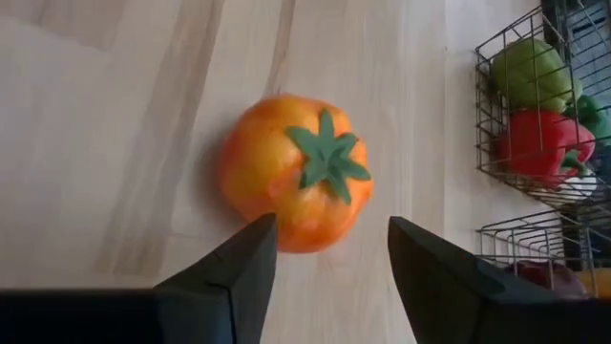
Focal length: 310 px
the green fruit located at (518, 85) left-right relation to gripper: Right.
forward gripper travel left to the green fruit located at (518, 85): 10.3 in.
Gripper-view vertical move to the green fruit located at (518, 85): Up.
